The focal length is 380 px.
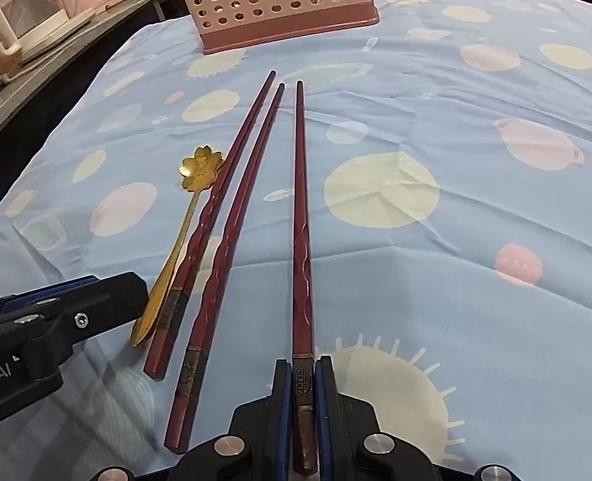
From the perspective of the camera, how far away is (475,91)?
0.679ft

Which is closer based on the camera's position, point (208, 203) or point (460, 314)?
point (460, 314)

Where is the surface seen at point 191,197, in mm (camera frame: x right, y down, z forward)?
(-57, -24, 201)

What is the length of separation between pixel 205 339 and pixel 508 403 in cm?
11.1

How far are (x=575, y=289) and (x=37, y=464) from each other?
0.789ft

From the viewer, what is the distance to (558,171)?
15.3 cm

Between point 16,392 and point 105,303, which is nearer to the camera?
point 16,392

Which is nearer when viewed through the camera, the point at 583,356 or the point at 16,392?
the point at 16,392

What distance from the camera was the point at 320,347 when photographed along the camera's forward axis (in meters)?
0.129

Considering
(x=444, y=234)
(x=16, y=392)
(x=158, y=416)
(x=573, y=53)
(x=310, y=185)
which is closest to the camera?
(x=16, y=392)

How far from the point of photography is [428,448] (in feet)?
0.319

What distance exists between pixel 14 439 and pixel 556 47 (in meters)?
0.463

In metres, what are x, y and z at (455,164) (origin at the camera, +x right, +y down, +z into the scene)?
(0.076, -0.038, 0.170)

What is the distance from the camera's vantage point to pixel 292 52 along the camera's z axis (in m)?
0.299

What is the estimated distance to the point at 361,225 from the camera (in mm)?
159

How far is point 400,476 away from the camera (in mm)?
60

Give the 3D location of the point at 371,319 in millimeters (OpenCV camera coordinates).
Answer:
(27, 28, 130)

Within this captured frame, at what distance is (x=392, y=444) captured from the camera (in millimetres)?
70

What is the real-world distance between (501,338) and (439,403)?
0.032 m

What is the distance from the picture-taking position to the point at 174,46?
0.421 meters

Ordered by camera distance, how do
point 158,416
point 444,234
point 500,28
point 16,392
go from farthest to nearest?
point 500,28 > point 444,234 > point 158,416 > point 16,392

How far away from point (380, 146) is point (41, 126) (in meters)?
0.726
